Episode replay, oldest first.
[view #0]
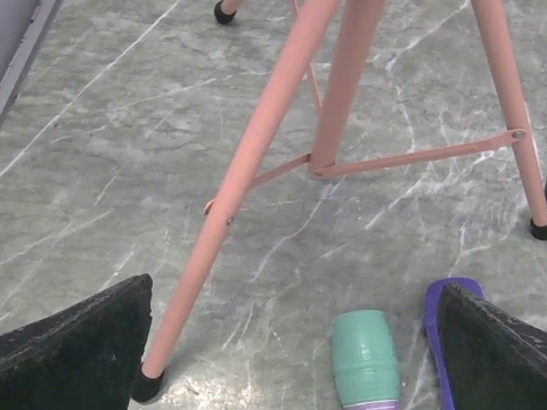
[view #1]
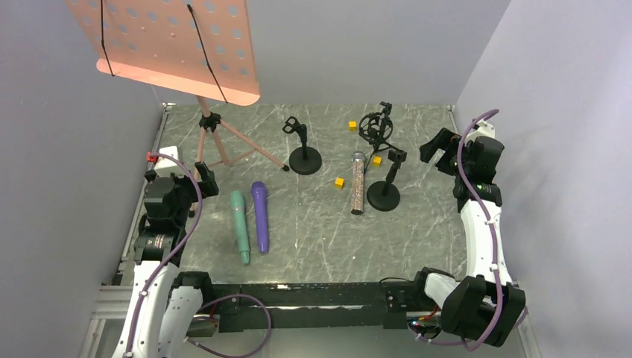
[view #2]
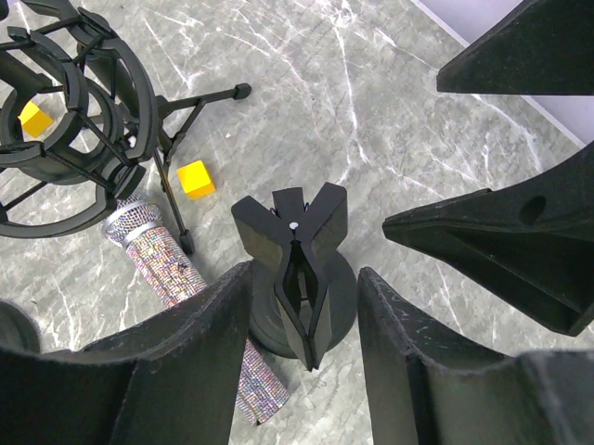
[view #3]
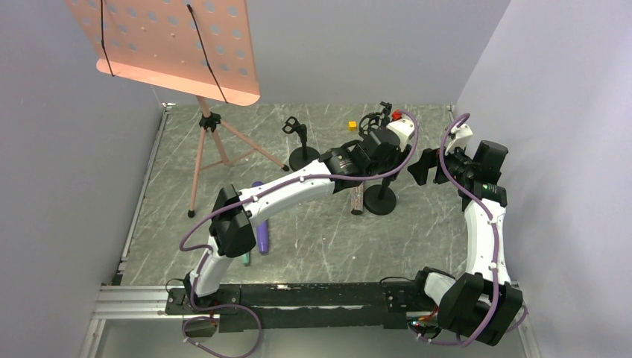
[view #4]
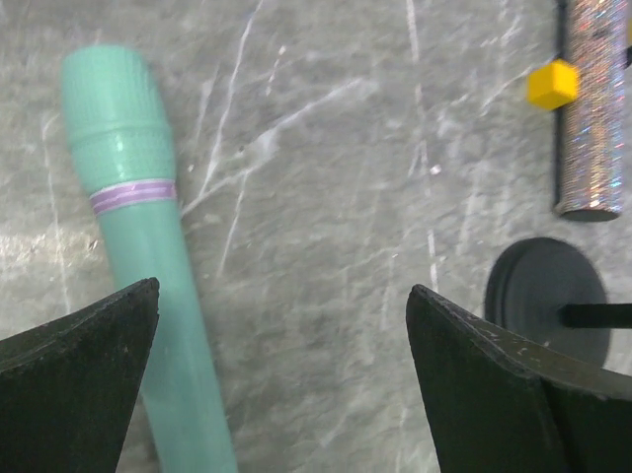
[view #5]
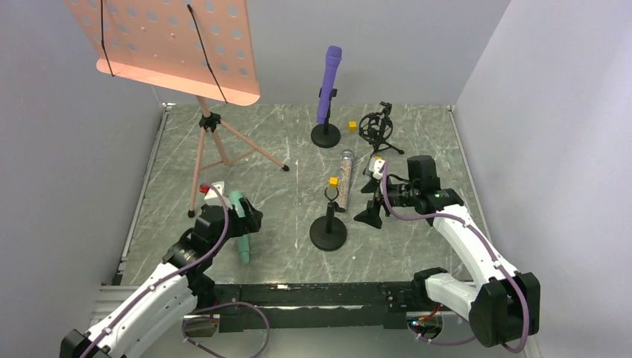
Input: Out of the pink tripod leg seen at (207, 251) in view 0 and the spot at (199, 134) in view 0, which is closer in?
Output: The closer one is the pink tripod leg seen at (207, 251) in view 0.
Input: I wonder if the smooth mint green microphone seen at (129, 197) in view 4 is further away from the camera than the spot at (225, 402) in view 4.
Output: no
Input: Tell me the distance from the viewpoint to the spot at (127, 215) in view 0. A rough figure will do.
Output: I'd estimate 40 centimeters.
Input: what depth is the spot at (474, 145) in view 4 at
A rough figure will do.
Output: Roughly 32 centimeters from the viewpoint.
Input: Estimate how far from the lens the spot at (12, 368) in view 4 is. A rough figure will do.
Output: Its depth is about 7 centimeters.
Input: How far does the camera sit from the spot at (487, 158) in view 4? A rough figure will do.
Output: Somewhere near 32 centimeters.
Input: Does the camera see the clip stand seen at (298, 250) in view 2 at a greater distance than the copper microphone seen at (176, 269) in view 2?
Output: no
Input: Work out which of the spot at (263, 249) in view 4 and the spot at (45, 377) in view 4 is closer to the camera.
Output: The spot at (45, 377) in view 4 is closest.
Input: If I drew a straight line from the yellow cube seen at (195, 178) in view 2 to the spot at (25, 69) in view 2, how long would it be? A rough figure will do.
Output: I'd say 20 centimeters.
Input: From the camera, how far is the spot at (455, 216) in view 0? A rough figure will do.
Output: Depth: 42 centimeters.
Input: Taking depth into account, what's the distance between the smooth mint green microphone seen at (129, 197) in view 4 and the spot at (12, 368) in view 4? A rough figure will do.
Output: They're about 11 centimeters apart.
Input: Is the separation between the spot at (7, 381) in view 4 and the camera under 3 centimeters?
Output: no
